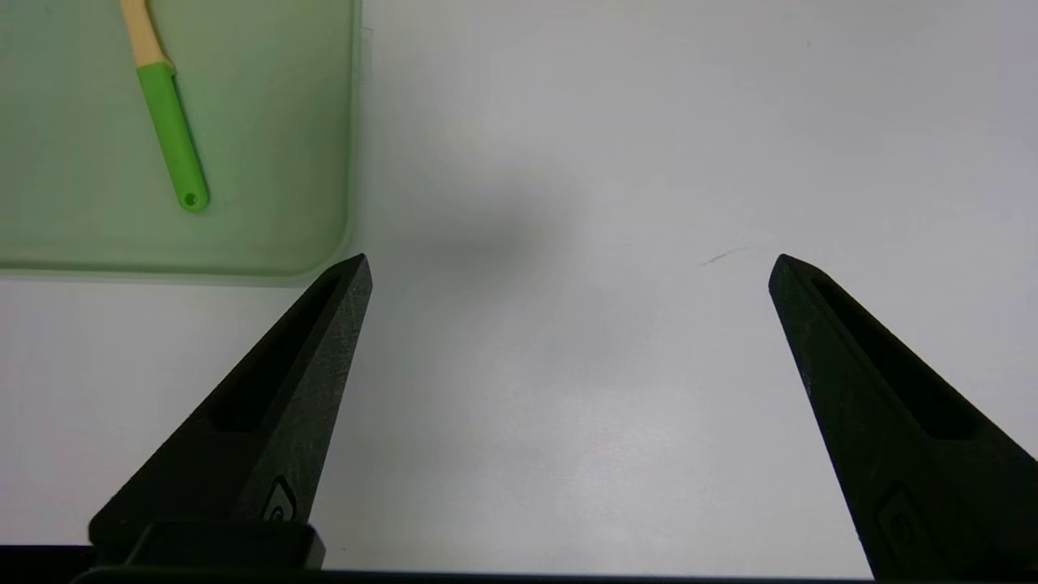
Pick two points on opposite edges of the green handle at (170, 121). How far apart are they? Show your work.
Real size ~ 7.8 cm
Edges: (152, 63), (199, 211)
Apparent size = sqrt((199 - 152)**2 + (211 - 63)**2) = 155 px
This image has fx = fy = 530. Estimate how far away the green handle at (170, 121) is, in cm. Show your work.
Distance from the camera = focal length * real size / apparent size = 530 * 7.8 / 155 = 26.7 cm
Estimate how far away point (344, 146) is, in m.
0.284
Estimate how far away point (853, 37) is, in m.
0.298
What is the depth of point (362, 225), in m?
0.286
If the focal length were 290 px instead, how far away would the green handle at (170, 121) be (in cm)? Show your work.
Distance from the camera = focal length * real size / apparent size = 290 * 7.8 / 155 = 14.6 cm
